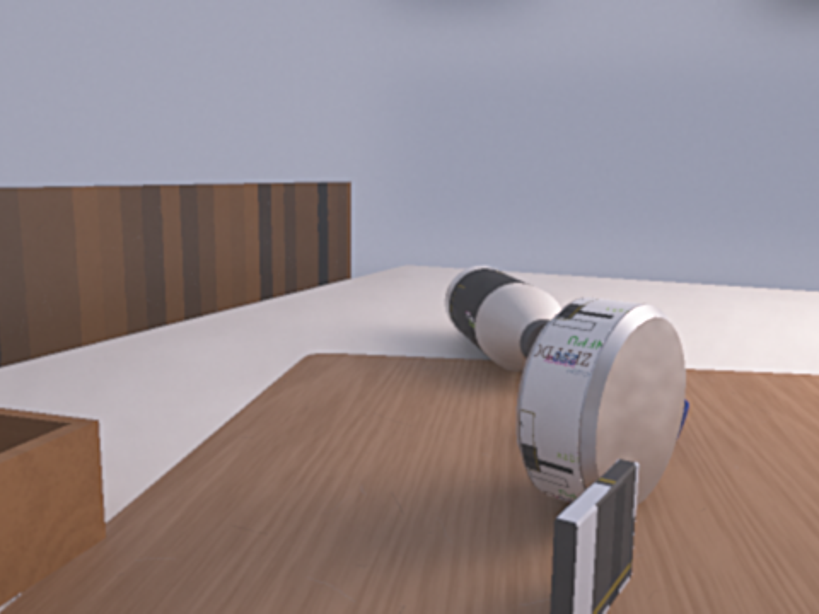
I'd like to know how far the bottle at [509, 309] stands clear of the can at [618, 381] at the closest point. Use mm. About 122 mm.
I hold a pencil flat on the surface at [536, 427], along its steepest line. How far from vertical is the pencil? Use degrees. About 2°.
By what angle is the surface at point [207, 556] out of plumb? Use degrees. About 90°.
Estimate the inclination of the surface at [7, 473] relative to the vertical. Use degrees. About 0°.
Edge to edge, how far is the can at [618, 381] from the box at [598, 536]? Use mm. About 20 mm.
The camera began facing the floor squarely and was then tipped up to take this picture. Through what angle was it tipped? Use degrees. About 80°.
